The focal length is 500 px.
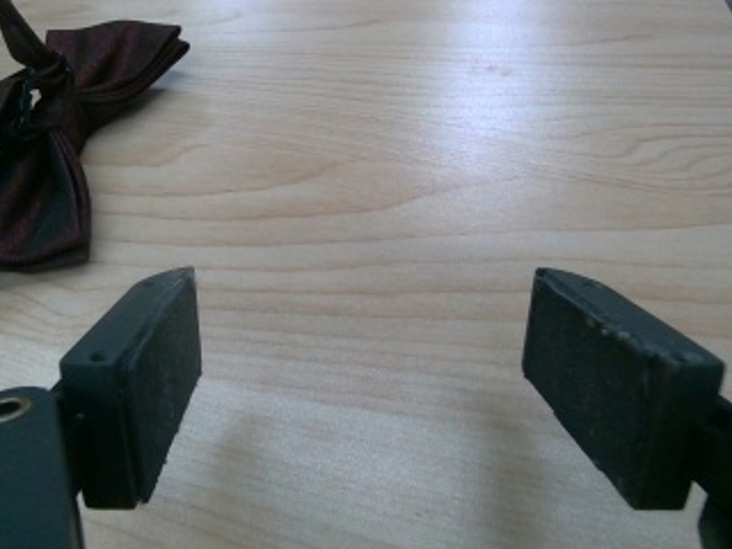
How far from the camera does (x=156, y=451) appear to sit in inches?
2.82

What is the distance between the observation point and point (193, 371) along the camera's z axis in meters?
0.090

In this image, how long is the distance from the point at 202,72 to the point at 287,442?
16.0cm

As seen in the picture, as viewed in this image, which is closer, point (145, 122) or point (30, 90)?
point (30, 90)

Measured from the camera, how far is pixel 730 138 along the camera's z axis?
17.7 cm

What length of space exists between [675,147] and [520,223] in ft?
0.218

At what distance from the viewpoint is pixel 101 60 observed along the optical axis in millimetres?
176

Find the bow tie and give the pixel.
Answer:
[46,172]

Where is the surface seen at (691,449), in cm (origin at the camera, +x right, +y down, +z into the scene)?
(4.3, 2.3, 7.0)

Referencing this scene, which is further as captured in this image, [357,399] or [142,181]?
[142,181]

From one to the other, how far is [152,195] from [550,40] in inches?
6.84

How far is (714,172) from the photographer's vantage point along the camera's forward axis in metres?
0.167

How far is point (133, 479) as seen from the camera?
2.59 inches

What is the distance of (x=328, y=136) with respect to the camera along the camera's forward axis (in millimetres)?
177

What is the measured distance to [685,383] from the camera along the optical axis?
68 millimetres

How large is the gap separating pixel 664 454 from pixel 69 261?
14.9 centimetres

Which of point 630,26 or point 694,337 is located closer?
point 694,337

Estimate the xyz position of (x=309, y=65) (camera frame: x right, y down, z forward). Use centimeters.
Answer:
(-2.4, -8.7, 20.5)
